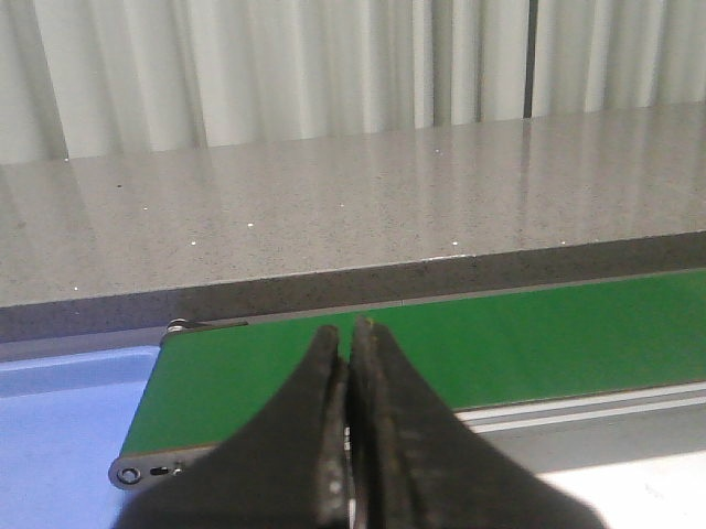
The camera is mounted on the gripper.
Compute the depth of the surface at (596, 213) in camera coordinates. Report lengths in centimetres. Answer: 63.8
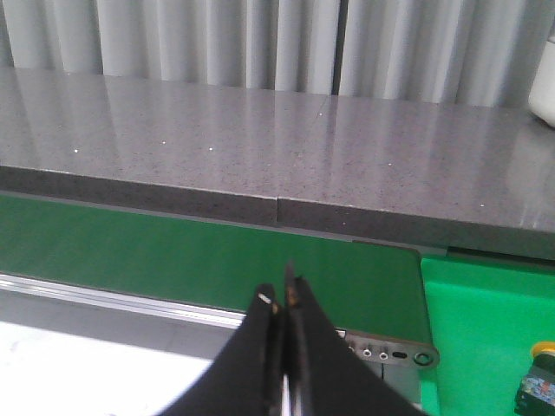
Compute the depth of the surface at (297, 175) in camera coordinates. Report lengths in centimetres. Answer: 63.4
